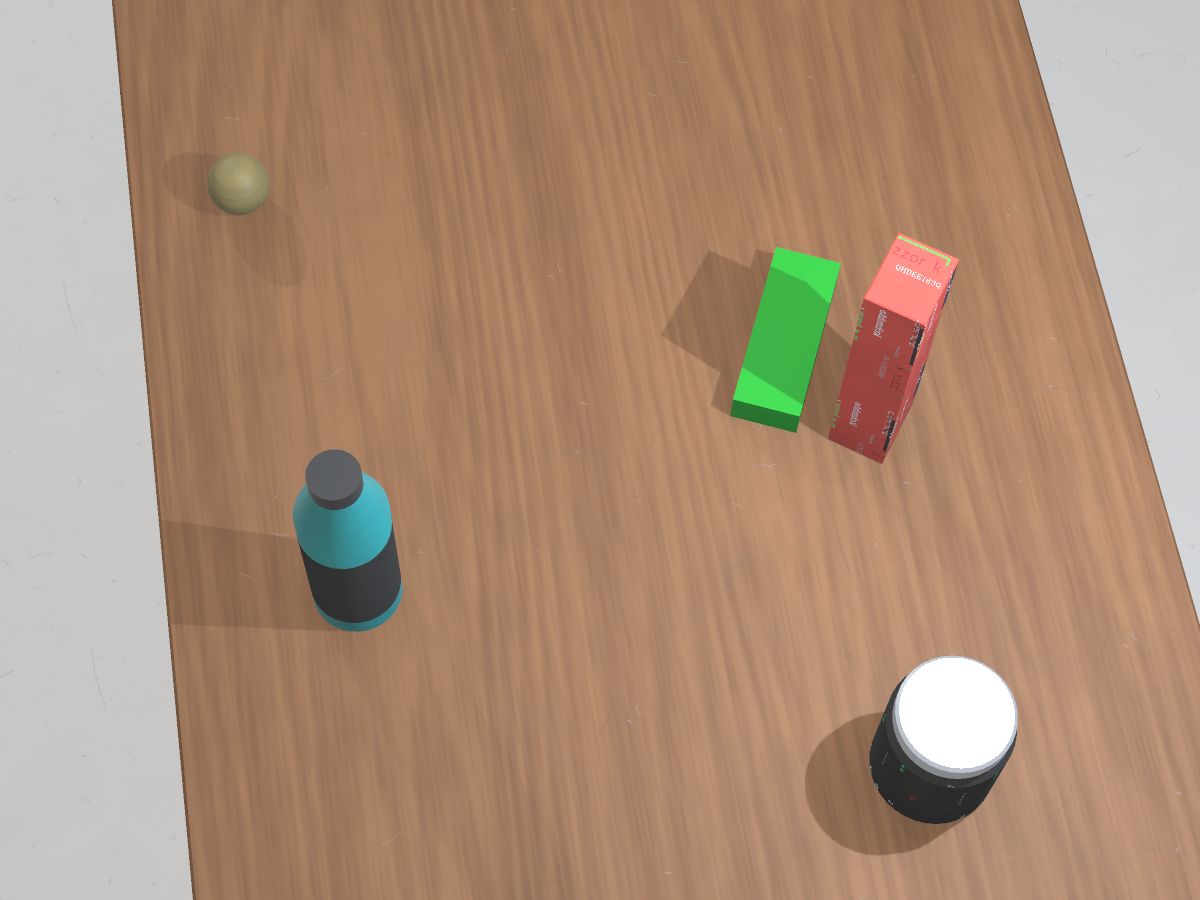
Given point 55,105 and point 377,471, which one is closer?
point 377,471

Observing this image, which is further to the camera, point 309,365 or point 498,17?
point 498,17

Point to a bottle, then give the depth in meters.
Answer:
(347, 543), 1.259 meters

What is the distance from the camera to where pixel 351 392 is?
4.716 ft

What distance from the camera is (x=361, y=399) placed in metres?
1.436

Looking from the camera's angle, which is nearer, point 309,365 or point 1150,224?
point 309,365

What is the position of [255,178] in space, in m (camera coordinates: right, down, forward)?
(-0.218, -0.172, 1.461)

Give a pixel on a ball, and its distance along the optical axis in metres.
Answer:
(238, 183), 1.457 metres

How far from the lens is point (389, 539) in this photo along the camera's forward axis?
4.235 feet

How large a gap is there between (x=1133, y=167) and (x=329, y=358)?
113.3 cm

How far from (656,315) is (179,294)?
0.303 meters

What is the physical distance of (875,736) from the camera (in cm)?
131.9

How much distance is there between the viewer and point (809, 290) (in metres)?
1.447

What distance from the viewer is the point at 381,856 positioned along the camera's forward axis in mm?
1314

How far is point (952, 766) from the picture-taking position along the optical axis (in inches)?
48.86

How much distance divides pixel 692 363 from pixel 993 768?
0.337m

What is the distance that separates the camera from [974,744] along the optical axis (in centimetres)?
124.6

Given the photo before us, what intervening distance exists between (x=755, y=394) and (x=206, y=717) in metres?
0.383

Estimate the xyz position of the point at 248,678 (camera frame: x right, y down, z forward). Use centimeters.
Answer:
(-20.7, 13.4, 135.7)
